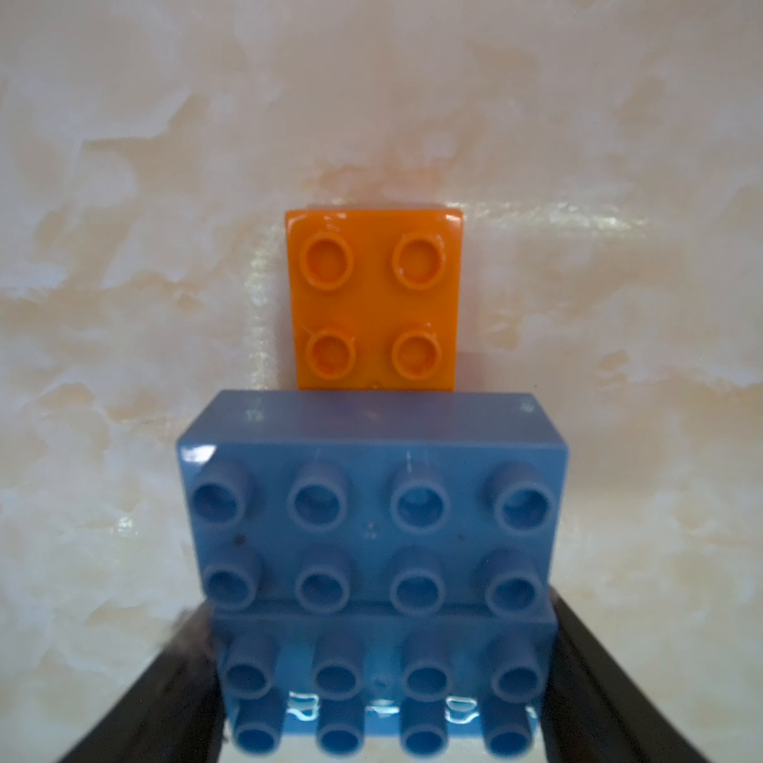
1. From the tips of the fingers, how far forward along the approach axis is the orange brick (inches)?
0.7 inches.
2. pointing at the orange brick: required horizontal and vertical move
Use inches.
Right by 0.0 inches and up by 2.5 inches.
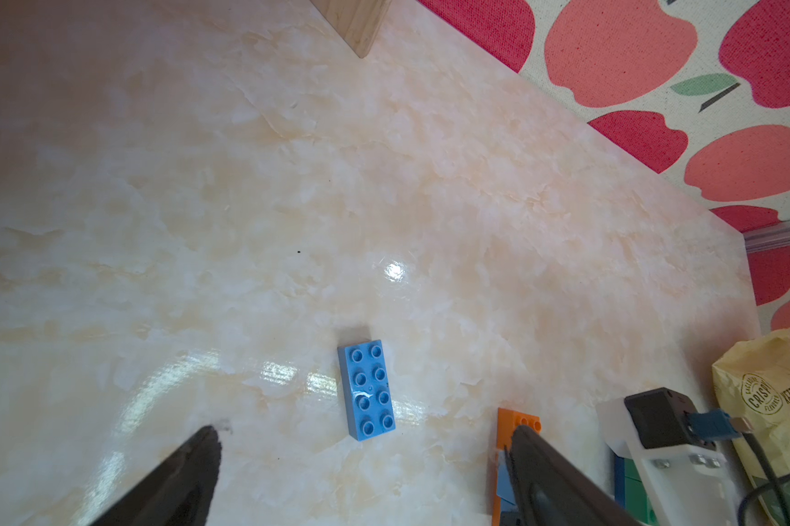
3. From the tips of the fingers, how far forward along the approach axis is the blue brick (inches)?
4.1 inches.
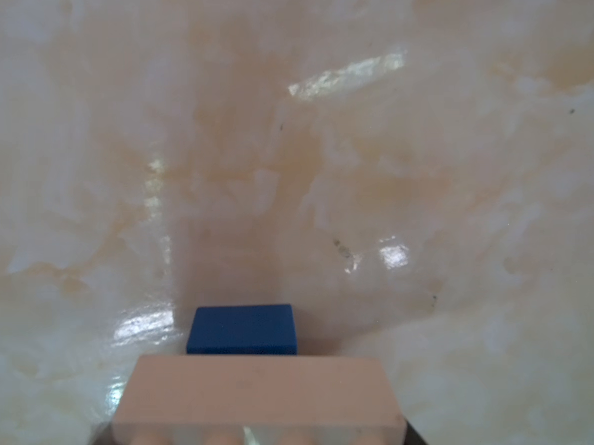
4. From the tips of the fingers, how far forward along the approach axis is the dark blue brick near (242, 329) (inches)?
0.6 inches.
